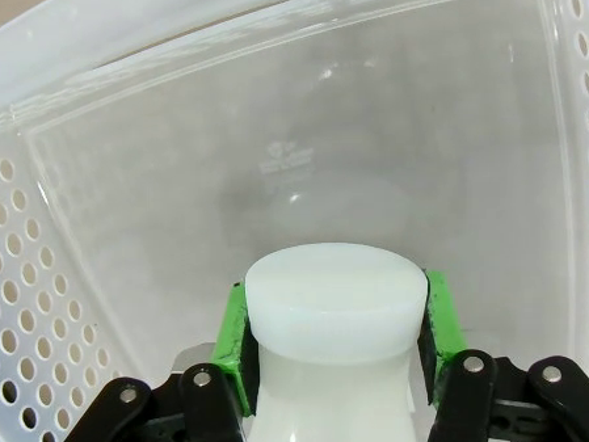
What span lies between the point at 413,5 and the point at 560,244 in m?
0.101

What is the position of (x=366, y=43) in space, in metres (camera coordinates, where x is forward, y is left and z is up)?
(0.134, -0.021, 0.053)

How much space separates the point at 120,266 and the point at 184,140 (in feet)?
0.195

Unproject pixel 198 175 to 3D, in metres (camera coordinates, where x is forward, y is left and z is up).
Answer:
(0.158, 0.032, 0.015)

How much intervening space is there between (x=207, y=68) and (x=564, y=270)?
14.7 centimetres

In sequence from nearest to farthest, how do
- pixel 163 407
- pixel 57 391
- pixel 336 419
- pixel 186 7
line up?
pixel 186 7 < pixel 163 407 < pixel 336 419 < pixel 57 391

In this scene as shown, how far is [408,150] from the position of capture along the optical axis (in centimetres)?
14.7

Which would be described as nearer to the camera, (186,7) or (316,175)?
(186,7)

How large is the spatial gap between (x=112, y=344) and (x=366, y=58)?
148 mm

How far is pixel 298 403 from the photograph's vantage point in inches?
5.11

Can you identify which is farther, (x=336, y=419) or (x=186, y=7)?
(x=336, y=419)

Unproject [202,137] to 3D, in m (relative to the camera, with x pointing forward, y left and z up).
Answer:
(0.152, 0.030, 0.027)

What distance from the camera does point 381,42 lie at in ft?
0.439

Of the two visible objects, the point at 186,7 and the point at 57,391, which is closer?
the point at 186,7

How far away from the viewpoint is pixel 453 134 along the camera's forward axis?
14.3cm

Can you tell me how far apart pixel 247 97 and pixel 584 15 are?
10.6cm

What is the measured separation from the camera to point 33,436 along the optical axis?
0.433ft

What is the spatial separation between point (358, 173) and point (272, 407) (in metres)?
0.078

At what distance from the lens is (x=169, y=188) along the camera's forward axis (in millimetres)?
161

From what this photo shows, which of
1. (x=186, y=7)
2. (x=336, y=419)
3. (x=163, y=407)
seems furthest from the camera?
(x=336, y=419)

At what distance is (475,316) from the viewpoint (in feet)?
0.565

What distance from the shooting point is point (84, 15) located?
2.73 inches

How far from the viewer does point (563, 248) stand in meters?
0.157
